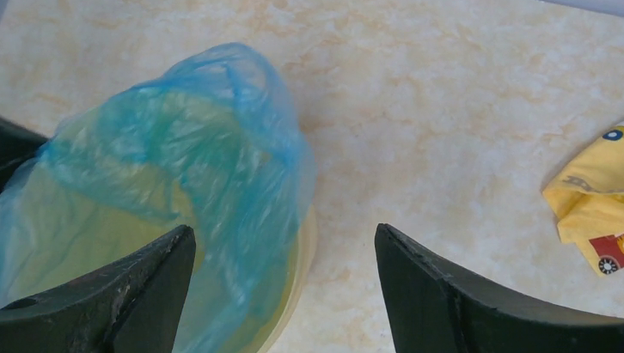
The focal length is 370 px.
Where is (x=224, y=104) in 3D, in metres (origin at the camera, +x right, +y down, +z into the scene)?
(-0.063, -0.052, 0.267)

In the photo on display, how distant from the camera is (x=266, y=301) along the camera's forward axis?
254mm

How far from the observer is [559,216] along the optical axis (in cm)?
46.6

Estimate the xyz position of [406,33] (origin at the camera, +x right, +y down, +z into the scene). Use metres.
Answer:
(0.129, -0.197, 0.518)

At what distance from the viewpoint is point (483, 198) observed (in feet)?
1.578

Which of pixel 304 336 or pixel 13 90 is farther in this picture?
pixel 13 90

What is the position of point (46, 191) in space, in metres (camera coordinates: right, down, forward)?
(-0.211, 0.012, 0.283)

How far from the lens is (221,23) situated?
553 mm

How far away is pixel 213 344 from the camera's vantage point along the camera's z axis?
0.251 meters

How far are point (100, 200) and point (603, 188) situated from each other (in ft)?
1.708

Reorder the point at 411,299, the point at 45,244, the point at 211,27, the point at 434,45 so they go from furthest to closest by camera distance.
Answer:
the point at 211,27 > the point at 434,45 > the point at 45,244 > the point at 411,299

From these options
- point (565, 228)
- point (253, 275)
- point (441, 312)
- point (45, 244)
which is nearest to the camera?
point (441, 312)

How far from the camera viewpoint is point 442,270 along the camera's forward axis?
0.319 ft

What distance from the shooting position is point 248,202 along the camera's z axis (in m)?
0.260

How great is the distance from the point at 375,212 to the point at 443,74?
0.207 m

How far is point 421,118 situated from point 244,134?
12.23 inches

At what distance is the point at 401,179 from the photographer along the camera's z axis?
0.495 metres

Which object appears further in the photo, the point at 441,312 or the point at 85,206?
the point at 85,206

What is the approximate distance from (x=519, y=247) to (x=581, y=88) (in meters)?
0.218

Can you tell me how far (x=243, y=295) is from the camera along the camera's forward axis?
0.249 m

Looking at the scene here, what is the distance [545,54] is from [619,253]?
261mm

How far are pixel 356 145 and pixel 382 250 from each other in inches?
14.83

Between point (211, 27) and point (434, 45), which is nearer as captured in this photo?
point (434, 45)
